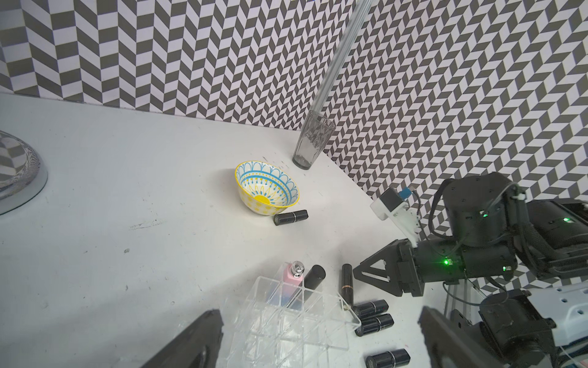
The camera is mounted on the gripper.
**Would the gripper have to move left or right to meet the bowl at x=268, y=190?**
Should be left.

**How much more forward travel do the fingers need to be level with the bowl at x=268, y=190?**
32.3 centimetres more.

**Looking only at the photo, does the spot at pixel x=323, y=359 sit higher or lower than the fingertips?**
The spot at pixel x=323, y=359 is lower in the photo.

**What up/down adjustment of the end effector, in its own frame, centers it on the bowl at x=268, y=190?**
You'd move 9.3 centimetres down.

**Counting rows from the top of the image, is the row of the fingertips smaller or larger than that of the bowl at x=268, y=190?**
The row number is larger for the fingertips.

